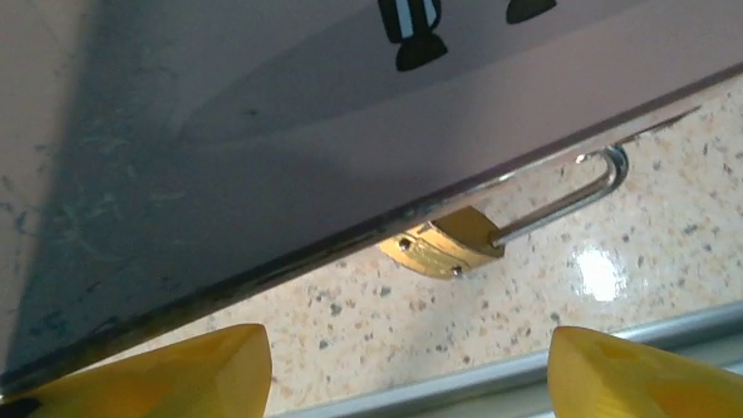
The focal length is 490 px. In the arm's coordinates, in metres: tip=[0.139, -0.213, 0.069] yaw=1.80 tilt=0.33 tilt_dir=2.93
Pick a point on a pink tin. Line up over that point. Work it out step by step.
Pink tin: pixel (314, 34)
Spot straight below the gripper: (382, 253)
Offset right in the picture ≈ -0.015 m
Offset up in the picture ≈ 0.056 m
Picture right, in the arm's axes = (cos(yaw), sin(yaw)) = (cos(1.80), sin(1.80)) = (-0.227, 0.974)
Picture up, in the arm's axes = (-sin(yaw), cos(yaw)) = (-0.974, -0.227)
Move = offset right · picture right + offset up · picture up = -0.015 · (-0.227, 0.974) + 0.056 · (-0.974, -0.227) = (-0.051, -0.027) m
Target = tip + move = (0.139, -0.213) + (-0.051, -0.027) = (0.088, -0.240) m
Length of the move = √((-0.051)² + (-0.027)²) = 0.058 m
Lined up before the move (within 0.02 m)? 0.058 ≥ 0.02, so no
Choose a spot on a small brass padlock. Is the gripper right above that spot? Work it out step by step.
Small brass padlock: pixel (441, 244)
Spot straight below the gripper: (382, 253)
Offset right in the picture ≈ 0.017 m
Offset up in the picture ≈ 0.005 m
Picture right, in the arm's axes = (cos(yaw), sin(yaw)) = (cos(1.80), sin(1.80)) = (-0.227, 0.974)
Picture up, in the arm's axes = (-sin(yaw), cos(yaw)) = (-0.974, -0.227)
Move = offset right · picture right + offset up · picture up = 0.017 · (-0.227, 0.974) + 0.005 · (-0.974, -0.227) = (-0.009, 0.015) m
Target = tip + move = (0.139, -0.213) + (-0.009, 0.015) = (0.130, -0.198) m
Length of the move = √((-0.009)² + 0.015²) = 0.017 m
Lined up (within 0.02 m)? 0.017 < 0.02, so yes
